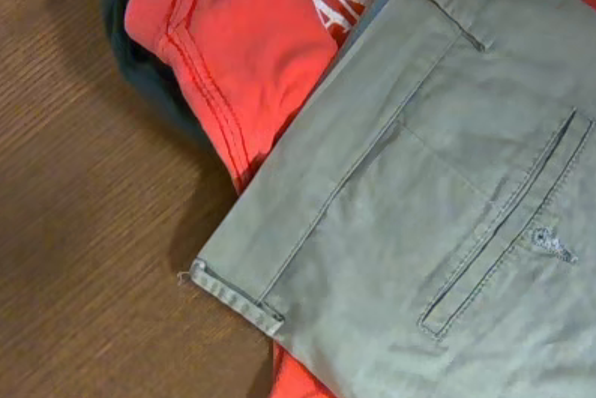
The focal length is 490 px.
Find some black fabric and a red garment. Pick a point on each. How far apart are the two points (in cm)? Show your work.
Black fabric: at (144, 72), depth ≈ 21.3 cm
Red garment: at (248, 66), depth ≈ 21.3 cm
Difference in the image plane ≈ 4.6 cm
Depth difference = 21.3 - 21.3 = 0.0 cm
Total distance = √(difference in the image plane² + depth difference²) = √(4.6² + 0.0²) = 4.6 cm
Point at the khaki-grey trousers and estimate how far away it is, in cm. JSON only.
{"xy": [509, 242], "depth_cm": 23.8}
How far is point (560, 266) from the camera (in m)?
0.240
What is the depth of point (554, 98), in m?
0.244
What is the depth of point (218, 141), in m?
0.209
